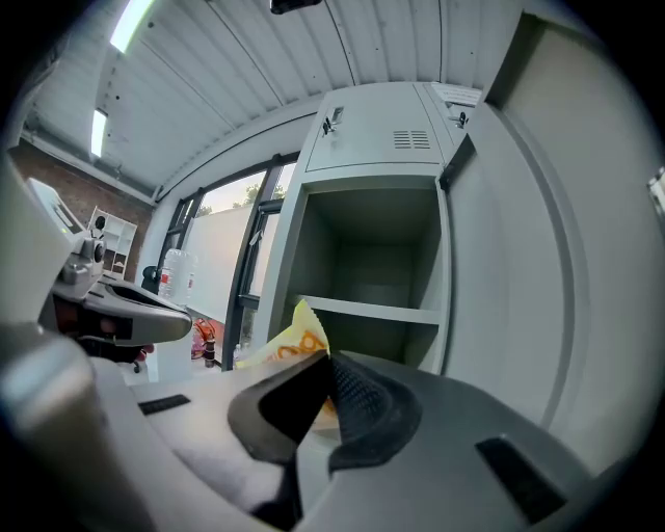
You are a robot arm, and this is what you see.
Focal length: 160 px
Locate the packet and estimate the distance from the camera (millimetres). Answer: (297, 341), 111 millimetres
